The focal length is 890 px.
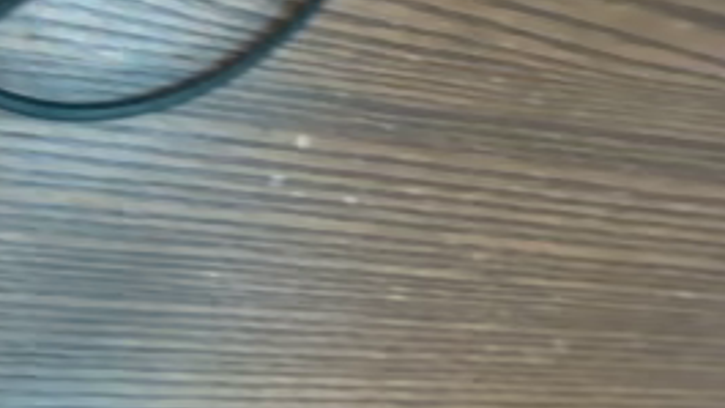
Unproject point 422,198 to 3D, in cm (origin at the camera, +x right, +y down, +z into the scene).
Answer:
(1.4, -0.1, 22.9)

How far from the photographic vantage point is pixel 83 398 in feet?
0.66

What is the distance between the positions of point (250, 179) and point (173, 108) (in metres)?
0.03

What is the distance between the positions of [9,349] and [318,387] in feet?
0.26

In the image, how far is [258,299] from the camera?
0.21 m

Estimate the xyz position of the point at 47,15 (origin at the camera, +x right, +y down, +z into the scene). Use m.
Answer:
(-0.066, -0.040, 0.180)

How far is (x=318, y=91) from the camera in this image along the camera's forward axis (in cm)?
21.1

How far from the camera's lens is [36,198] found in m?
0.19

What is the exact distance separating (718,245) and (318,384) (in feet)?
0.41

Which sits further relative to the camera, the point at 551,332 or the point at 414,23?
the point at 551,332

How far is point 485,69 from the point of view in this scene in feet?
0.75

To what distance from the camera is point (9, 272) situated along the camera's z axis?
18.6 cm

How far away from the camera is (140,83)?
0.630 feet

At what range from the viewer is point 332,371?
8.94 inches

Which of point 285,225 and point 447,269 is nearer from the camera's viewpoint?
point 285,225

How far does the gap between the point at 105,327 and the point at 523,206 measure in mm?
113

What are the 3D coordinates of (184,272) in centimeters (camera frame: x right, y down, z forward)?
(-4.2, 1.6, 20.4)

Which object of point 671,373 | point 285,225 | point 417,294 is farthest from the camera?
point 671,373

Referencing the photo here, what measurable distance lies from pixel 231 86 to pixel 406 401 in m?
0.10

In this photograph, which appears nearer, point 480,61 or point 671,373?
point 480,61

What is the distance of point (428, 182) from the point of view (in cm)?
22.9

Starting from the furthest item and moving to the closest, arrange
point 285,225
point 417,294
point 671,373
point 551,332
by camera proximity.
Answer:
point 671,373
point 551,332
point 417,294
point 285,225

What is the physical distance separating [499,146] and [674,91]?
2.18 inches
